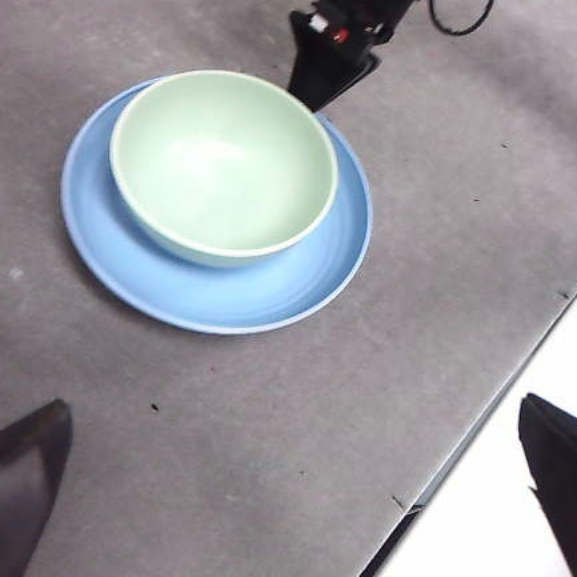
Operator: does the plate at (249, 295) fall within 0.7 m of gripper tips
Robot: Yes
Operator: Work out how far the bowl at (223, 163) is from the camera's viewpoint. Report lengths in m.
Robot: About 0.451 m
Operator: The gripper needs to line up with the bowl at (223, 163); what side-to-side move does that take? Report lengths in m.
Robot: 0.057 m left
